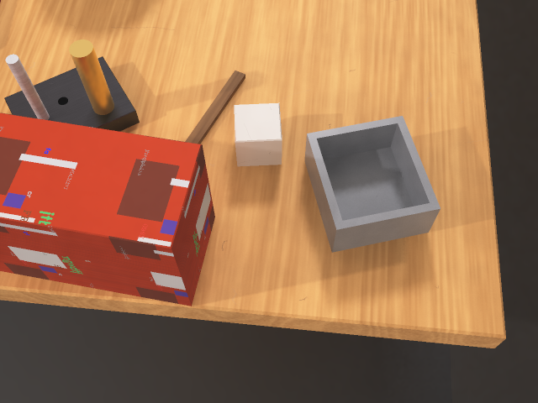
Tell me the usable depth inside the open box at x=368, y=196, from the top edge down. 3.3 centimetres
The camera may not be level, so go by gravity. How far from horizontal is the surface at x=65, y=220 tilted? 0 degrees
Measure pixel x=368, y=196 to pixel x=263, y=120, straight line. 10.2 centimetres
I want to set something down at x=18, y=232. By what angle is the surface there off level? 90 degrees
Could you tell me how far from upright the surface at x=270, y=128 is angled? 90 degrees
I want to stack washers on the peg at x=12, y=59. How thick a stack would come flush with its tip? 7.0 centimetres
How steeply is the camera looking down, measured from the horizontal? 61 degrees
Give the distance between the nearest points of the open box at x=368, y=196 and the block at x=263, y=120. 1.9 centimetres
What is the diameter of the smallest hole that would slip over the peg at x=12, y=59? 0.9 centimetres
